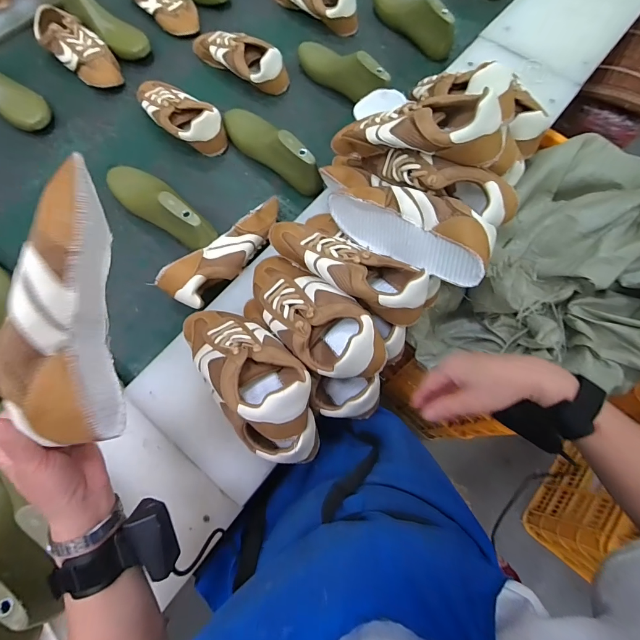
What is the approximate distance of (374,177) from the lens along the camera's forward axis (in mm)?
545

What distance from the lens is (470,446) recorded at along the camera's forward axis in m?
1.169

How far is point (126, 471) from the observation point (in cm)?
49.5

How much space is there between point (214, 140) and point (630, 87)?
1.109m

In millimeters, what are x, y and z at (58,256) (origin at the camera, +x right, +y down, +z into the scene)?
(-197, -48, 272)

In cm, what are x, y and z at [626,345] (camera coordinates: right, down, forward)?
(54.1, 4.5, 63.9)

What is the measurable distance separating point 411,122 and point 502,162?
191 mm

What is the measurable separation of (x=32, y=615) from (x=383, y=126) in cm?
69.4

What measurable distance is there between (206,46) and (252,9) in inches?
8.44

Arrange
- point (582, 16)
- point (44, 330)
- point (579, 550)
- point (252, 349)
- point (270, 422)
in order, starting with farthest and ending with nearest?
point (579, 550)
point (582, 16)
point (252, 349)
point (270, 422)
point (44, 330)

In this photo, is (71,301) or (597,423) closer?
(71,301)

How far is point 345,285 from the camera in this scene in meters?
0.470

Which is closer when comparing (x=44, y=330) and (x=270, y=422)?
(x=44, y=330)

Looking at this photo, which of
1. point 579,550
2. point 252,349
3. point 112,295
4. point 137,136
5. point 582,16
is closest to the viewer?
point 252,349

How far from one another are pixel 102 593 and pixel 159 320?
401 millimetres

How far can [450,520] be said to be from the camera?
44.2 cm

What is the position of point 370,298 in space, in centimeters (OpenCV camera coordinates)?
(6.4, -2.7, 45.8)

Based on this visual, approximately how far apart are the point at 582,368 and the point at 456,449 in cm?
65.4

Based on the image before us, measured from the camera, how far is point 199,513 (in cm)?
48.6

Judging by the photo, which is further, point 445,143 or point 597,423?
point 445,143

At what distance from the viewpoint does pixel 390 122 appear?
0.473m

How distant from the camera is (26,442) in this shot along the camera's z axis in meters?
0.279

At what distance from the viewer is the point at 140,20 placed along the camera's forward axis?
0.880 metres
